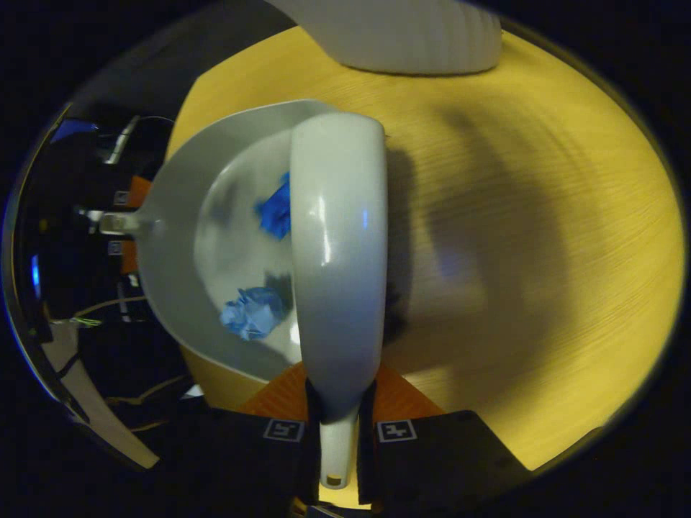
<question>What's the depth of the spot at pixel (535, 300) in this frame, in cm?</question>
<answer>11 cm</answer>
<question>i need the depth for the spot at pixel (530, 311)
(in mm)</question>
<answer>111 mm</answer>
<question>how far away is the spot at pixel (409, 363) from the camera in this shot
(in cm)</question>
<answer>14 cm</answer>
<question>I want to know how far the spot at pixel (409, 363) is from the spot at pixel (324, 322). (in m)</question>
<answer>0.09 m</answer>
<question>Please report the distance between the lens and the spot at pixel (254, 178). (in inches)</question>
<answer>7 in</answer>
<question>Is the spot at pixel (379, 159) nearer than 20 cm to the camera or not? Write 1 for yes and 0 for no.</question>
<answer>1</answer>
